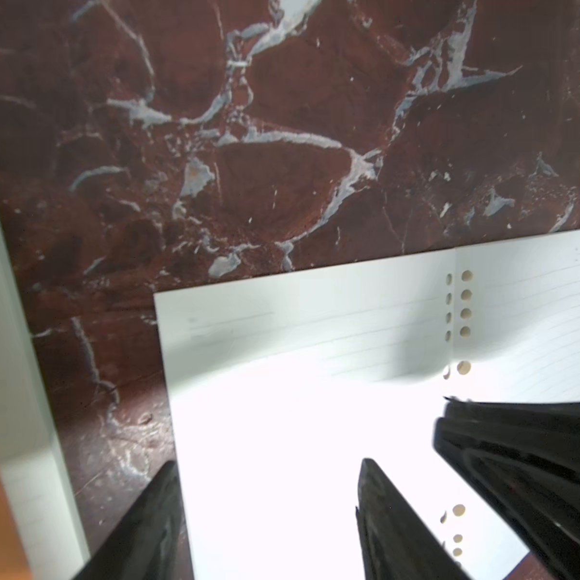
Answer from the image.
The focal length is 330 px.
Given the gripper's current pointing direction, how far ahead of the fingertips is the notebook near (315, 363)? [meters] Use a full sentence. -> Measured along the approach axis, the fingertips are short of the notebook near (315, 363) by 0.056 meters.
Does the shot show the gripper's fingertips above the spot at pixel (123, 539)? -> Yes.
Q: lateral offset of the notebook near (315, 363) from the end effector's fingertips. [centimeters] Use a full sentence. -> Measured left/right from the fingertips, the notebook near (315, 363) sits 2.2 centimeters right.
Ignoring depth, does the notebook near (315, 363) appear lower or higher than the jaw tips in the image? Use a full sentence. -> In the image, the notebook near (315, 363) appears higher than the jaw tips.
